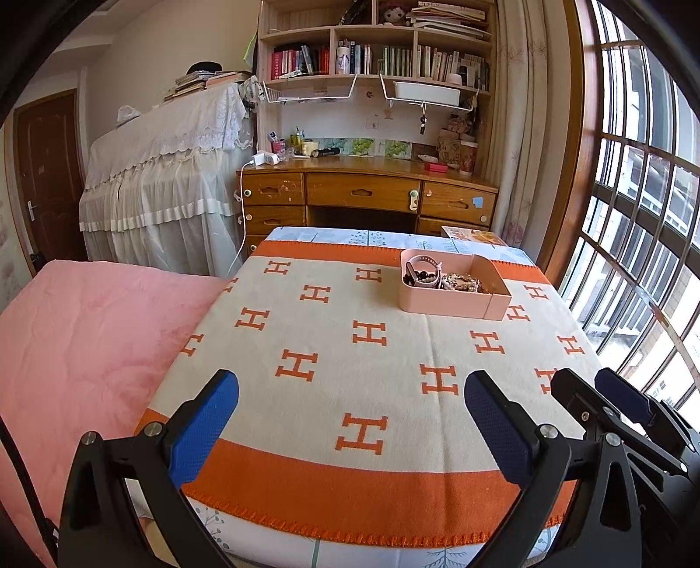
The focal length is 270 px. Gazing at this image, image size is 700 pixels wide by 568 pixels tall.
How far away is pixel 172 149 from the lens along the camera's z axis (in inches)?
40.90

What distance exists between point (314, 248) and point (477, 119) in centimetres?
127.4

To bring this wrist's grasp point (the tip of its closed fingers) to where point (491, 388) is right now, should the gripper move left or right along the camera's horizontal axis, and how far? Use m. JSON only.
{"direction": "right", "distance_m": 0.056}

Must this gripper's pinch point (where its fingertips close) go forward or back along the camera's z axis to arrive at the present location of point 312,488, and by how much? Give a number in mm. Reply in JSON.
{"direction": "forward", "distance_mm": 69}

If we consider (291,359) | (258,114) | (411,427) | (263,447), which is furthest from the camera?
(258,114)

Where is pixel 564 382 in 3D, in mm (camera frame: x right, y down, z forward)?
(121, 48, 109)

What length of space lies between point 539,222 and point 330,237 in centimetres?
86.2

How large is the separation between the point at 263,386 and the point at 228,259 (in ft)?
3.840

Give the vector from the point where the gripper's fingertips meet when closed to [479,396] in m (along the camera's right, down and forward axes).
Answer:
(0.053, 0.006, -0.036)

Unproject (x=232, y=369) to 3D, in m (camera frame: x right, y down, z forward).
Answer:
(-0.147, 0.091, 0.309)

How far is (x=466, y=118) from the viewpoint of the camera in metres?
1.132

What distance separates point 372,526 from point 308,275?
40.3cm

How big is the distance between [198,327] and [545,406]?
502 millimetres

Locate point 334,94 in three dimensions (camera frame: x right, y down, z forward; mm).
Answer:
(-78, -1159, 1218)

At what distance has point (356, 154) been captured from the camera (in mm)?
1434

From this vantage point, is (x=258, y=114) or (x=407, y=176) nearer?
(x=407, y=176)

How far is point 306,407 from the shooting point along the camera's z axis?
27.3 centimetres

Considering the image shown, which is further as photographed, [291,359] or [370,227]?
[370,227]

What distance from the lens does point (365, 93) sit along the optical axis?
1.216 m

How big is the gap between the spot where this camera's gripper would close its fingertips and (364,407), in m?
0.168

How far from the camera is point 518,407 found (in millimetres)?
76

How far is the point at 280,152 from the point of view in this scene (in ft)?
4.394

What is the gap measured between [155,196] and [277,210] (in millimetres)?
719

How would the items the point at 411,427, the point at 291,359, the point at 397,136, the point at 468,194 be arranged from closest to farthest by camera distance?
the point at 411,427, the point at 291,359, the point at 468,194, the point at 397,136

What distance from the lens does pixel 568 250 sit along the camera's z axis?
2.494 ft

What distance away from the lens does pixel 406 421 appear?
258 mm

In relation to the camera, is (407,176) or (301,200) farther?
(301,200)
